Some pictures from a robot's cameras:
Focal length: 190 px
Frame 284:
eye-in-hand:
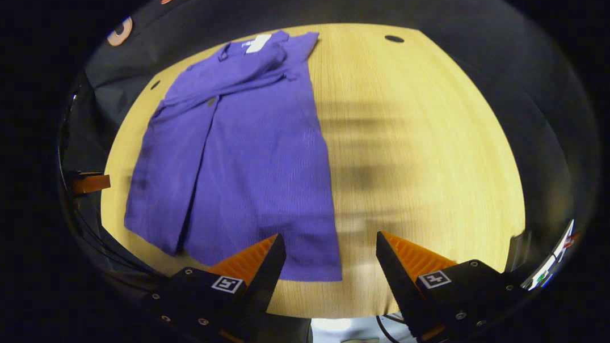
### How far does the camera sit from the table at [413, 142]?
approximately 8.0 in

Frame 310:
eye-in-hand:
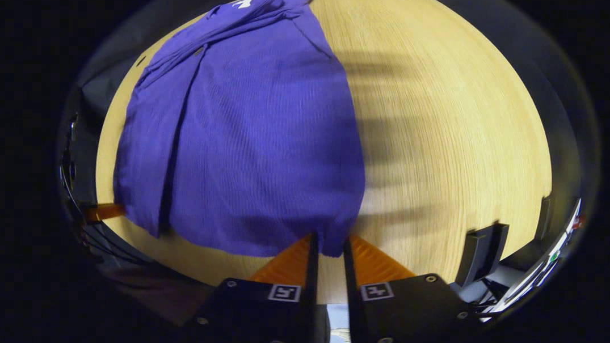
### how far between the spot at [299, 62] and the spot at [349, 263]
approximately 7.7 in

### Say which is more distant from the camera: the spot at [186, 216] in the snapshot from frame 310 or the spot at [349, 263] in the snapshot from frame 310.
the spot at [186, 216] in the snapshot from frame 310

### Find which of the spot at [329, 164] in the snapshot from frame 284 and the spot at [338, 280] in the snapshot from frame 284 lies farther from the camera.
the spot at [329, 164] in the snapshot from frame 284

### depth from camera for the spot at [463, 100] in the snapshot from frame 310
approximately 4.8 in

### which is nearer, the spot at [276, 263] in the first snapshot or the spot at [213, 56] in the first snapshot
the spot at [276, 263] in the first snapshot

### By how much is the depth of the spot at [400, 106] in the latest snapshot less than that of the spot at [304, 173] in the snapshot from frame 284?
2.7 in

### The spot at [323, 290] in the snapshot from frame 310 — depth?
approximately 5.2 in

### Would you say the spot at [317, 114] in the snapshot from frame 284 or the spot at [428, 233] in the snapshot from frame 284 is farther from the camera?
the spot at [317, 114] in the snapshot from frame 284

